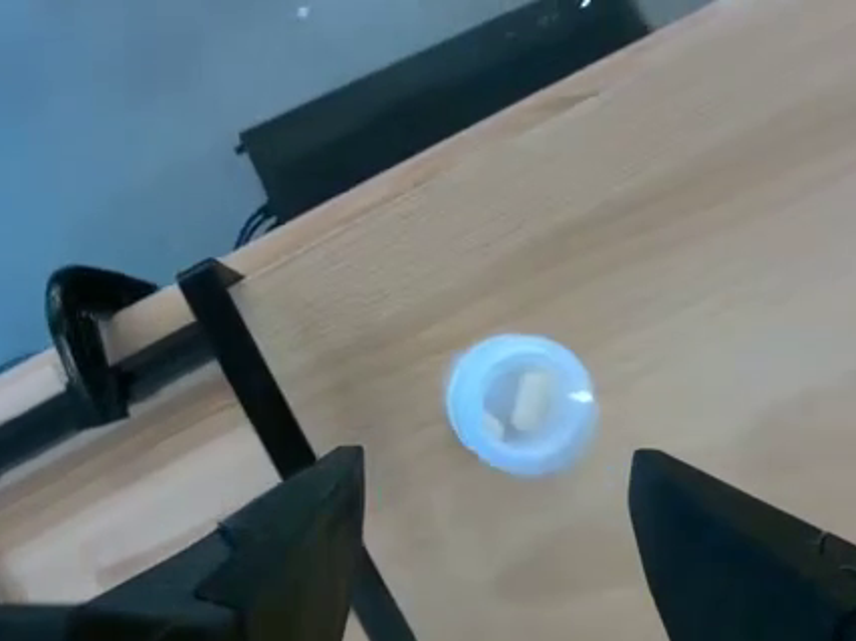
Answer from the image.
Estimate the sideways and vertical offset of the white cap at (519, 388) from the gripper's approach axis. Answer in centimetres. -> Right by 1.1cm, then down by 2.2cm.
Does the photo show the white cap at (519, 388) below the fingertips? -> No.
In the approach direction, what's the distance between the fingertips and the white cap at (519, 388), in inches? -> 3.8in.
